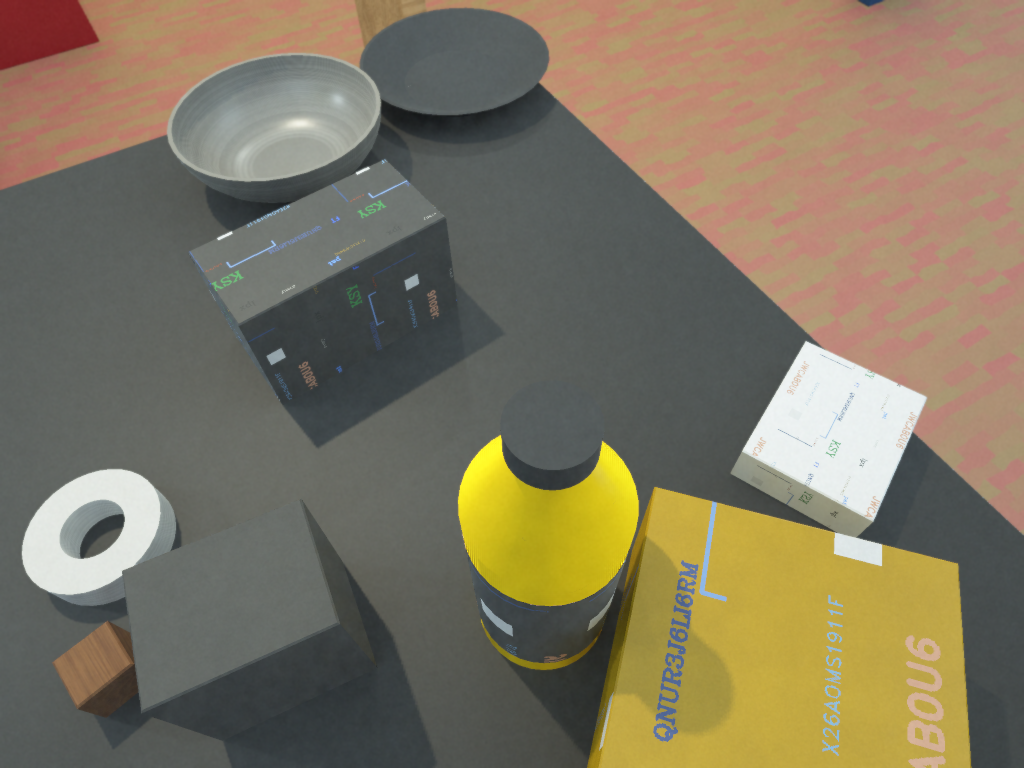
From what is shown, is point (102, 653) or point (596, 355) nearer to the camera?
point (102, 653)

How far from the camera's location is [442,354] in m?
0.43

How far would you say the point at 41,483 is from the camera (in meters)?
0.39

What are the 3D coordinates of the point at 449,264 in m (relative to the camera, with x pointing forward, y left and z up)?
(0.419, 0.038, 0.073)

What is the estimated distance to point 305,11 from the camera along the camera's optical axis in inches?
87.99

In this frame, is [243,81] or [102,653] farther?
[243,81]

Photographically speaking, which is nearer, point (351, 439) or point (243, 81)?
point (351, 439)

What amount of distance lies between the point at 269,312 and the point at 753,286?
30.6cm

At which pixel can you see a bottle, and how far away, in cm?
(547, 526), 21.1 cm

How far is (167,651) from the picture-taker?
0.26 m

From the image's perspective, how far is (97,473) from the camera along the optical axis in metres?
0.37

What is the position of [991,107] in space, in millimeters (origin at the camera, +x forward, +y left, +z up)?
(1877, -1316, 759)

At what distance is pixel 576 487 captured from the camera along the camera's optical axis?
0.21 m

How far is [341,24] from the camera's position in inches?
86.05

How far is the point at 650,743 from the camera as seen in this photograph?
23.7 centimetres

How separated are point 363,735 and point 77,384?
0.28 meters

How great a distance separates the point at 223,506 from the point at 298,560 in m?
0.12

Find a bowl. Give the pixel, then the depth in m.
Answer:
(276, 126), 0.553 m

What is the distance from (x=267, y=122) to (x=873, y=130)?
1.79 meters
